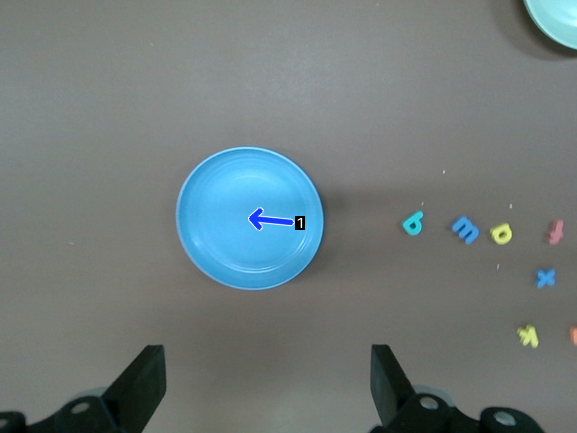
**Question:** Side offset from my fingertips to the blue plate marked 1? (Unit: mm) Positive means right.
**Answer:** -46

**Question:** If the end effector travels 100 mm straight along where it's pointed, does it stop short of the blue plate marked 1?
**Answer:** yes

